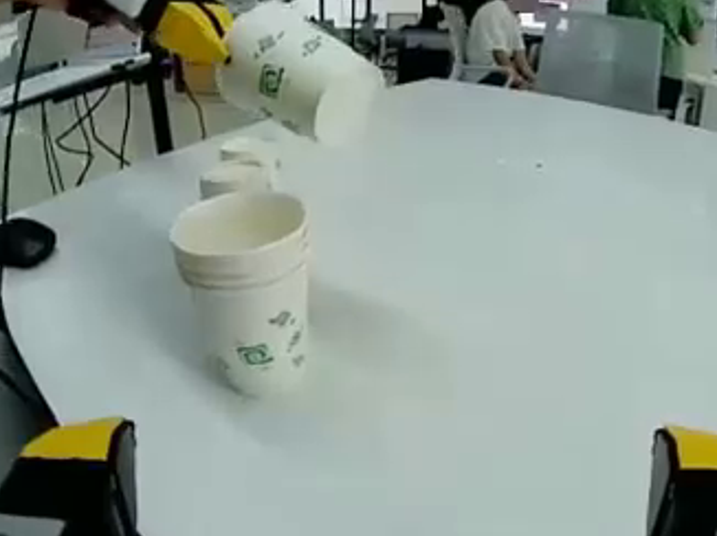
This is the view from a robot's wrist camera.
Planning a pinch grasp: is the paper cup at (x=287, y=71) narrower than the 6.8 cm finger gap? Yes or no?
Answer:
yes
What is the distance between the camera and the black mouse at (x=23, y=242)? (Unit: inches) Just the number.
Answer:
14.7
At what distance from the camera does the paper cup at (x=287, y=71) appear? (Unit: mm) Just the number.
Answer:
229
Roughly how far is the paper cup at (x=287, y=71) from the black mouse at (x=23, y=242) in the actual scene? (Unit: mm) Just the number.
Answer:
377
